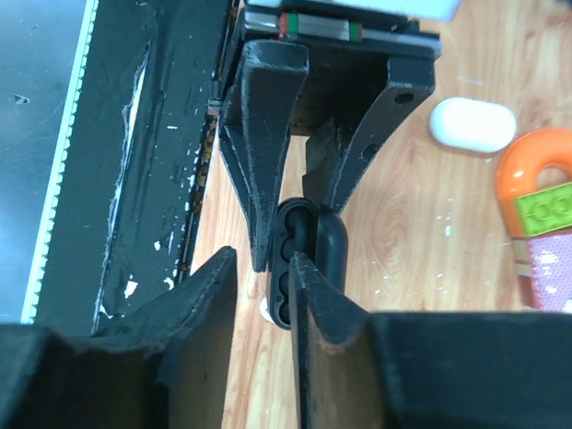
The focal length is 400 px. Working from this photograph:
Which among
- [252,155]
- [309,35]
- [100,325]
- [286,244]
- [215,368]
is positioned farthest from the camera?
[100,325]

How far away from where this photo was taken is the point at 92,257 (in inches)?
13.40

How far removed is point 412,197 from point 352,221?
55 mm

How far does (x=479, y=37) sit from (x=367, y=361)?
0.386 meters

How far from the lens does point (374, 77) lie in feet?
0.500

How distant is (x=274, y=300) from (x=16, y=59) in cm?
33.9

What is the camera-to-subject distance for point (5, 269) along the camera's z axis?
0.342 metres

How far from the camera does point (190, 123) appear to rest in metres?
0.347

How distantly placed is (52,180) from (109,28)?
0.147 metres

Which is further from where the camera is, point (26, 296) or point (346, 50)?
point (26, 296)

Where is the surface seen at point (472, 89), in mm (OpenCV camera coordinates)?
(160, -108, 341)

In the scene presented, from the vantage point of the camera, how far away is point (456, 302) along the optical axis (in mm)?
334

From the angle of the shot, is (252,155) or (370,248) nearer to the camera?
(252,155)

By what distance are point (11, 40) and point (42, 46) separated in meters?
0.031

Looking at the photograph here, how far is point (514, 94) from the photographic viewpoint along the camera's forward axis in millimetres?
340

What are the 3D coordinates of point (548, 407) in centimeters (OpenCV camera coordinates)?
(2.0, 1.5, 3.0)

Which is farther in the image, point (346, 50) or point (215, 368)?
point (346, 50)

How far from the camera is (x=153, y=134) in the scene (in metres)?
0.347

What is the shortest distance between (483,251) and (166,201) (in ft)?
0.900

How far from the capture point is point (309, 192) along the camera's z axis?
8.60 inches

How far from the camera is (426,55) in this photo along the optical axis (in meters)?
0.146

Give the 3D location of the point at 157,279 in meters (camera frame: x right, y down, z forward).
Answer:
(-0.111, 0.056, 0.342)

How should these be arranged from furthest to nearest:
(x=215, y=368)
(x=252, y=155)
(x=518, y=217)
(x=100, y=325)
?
(x=100, y=325) > (x=518, y=217) > (x=252, y=155) > (x=215, y=368)
